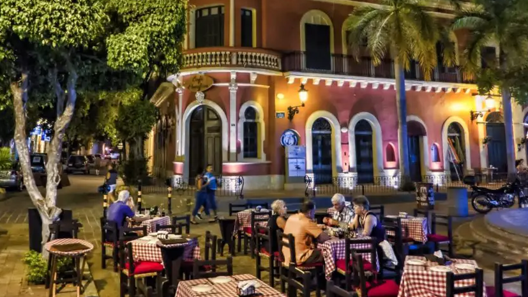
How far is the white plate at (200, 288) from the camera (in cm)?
428.1
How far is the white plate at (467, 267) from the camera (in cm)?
504.3
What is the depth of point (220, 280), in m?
4.531
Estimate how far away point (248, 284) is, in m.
4.309
